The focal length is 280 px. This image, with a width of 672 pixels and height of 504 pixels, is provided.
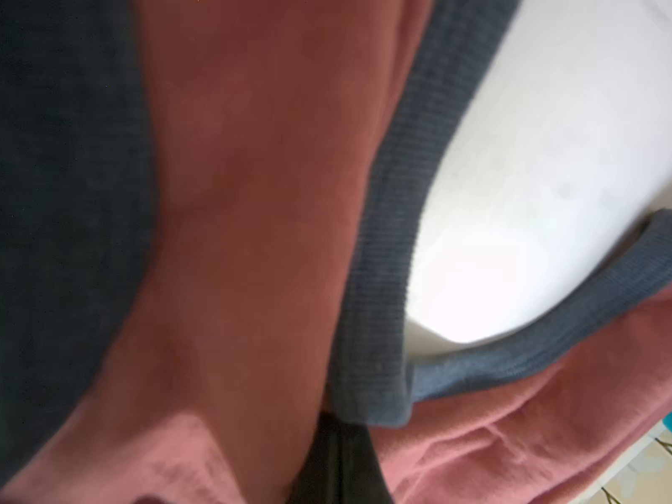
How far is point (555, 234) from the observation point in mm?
83

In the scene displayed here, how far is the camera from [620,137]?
0.07m

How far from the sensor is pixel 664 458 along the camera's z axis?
1.675 ft

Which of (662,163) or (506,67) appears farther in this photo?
(662,163)

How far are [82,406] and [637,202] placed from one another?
167mm

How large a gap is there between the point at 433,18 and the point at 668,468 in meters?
0.85

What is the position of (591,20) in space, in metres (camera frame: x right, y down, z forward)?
(0.053, -0.045, 0.057)

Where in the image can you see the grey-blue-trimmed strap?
(265, 219)

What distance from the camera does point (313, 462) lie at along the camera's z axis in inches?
2.57

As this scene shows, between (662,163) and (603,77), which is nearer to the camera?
(603,77)

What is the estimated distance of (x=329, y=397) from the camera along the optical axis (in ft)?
0.27

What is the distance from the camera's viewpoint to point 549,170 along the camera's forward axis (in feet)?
0.23

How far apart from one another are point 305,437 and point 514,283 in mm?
76

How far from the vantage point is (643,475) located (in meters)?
0.53

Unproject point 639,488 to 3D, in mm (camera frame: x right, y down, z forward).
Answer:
(580, 422, 528)

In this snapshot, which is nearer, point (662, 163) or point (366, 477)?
point (366, 477)

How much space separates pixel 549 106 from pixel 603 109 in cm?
1.9

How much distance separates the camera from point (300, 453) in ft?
0.24
